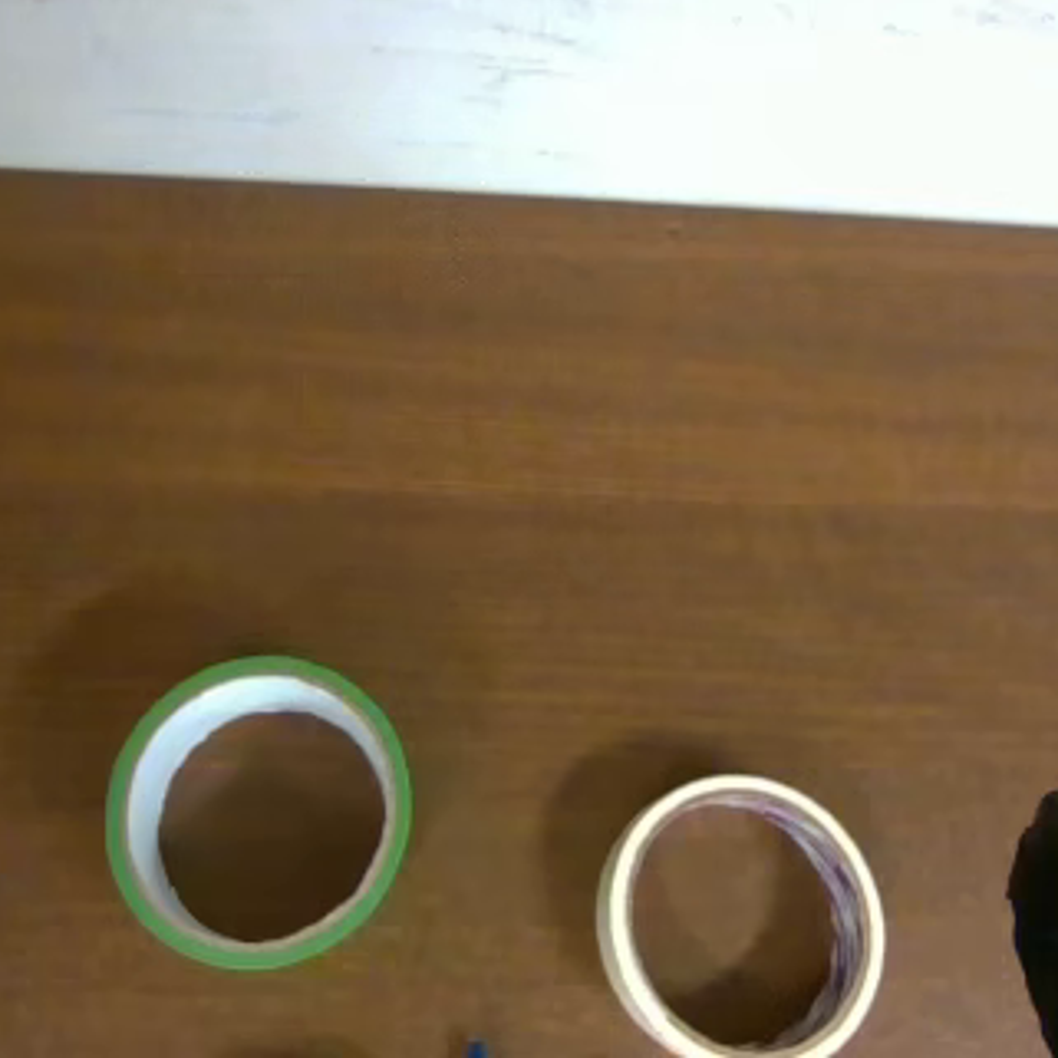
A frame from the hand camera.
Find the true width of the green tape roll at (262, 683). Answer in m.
0.088 meters

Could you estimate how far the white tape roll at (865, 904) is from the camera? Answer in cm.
34.7 centimeters

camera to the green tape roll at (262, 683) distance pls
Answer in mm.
334 millimeters

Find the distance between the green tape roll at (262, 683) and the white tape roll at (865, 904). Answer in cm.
20.8 centimeters

